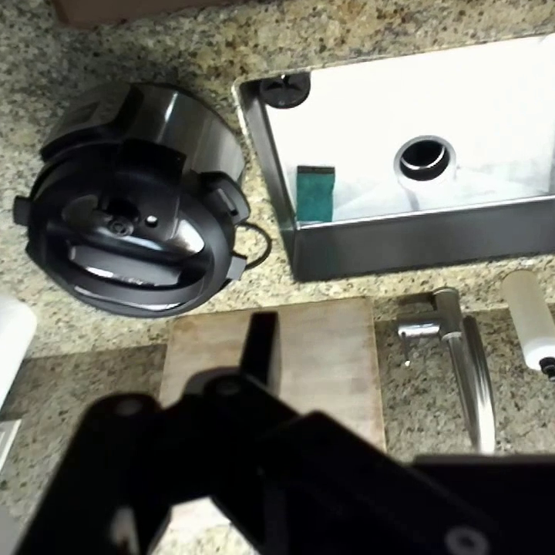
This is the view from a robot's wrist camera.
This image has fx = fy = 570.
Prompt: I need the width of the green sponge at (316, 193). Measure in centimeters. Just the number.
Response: 6.4

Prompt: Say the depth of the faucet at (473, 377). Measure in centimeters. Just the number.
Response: 85.2

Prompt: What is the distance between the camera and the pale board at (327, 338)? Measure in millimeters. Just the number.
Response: 975

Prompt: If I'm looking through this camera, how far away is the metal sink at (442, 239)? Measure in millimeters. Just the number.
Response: 986

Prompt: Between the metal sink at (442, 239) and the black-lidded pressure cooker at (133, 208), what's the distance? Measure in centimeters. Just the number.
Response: 56.9

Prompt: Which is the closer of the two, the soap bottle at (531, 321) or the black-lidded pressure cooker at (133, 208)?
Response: black-lidded pressure cooker

